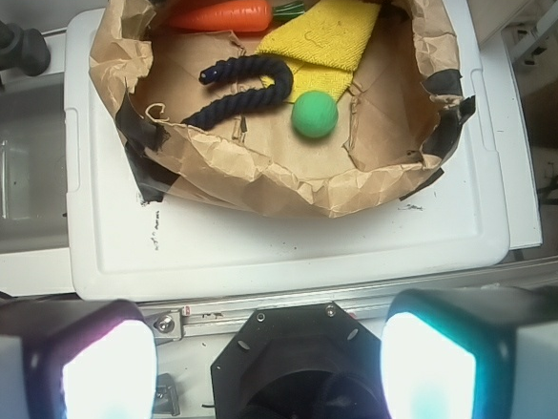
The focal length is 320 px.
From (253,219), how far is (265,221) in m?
0.01

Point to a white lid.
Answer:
[282,247]

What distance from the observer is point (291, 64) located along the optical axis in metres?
0.30

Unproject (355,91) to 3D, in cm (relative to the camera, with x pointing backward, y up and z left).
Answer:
(-30.1, 11.3, -7.3)

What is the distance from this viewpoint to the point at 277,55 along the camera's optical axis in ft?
0.97

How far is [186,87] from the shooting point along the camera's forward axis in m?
0.29

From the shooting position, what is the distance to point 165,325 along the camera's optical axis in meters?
0.30

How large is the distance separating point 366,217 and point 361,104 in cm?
10.9

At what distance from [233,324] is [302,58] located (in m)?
0.26

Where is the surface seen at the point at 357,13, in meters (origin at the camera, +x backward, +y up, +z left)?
(-0.291, 0.184, -0.074)

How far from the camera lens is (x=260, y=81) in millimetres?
297

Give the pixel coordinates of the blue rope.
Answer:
(243, 101)

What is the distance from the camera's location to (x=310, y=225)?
1.038ft

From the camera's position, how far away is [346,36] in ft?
0.95

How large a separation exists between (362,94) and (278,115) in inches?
3.28

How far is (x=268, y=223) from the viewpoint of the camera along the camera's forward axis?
314 mm
